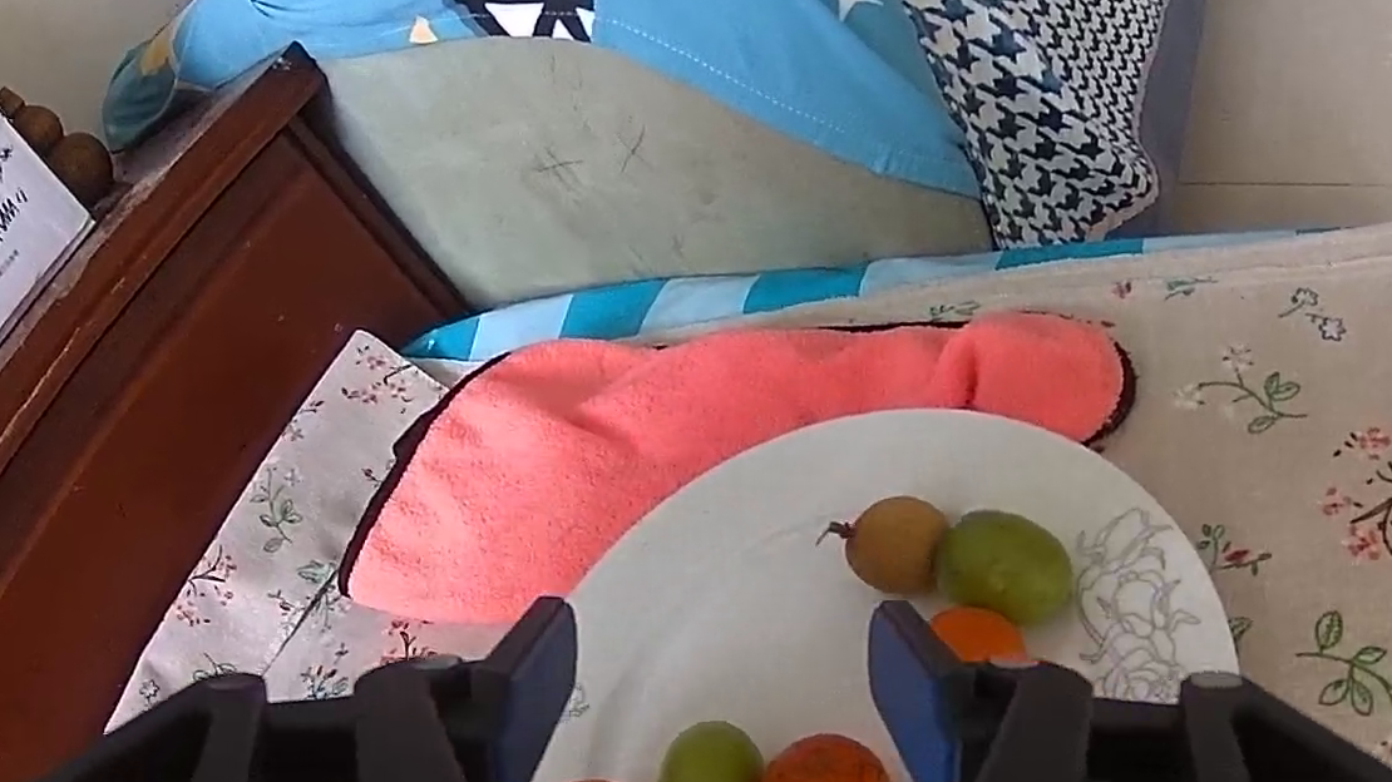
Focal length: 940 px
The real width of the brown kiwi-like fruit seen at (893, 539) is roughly 1.1in.
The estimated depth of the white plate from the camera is 10.8in.
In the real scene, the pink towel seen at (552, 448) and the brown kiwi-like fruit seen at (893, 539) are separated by 5.7in, point to point.
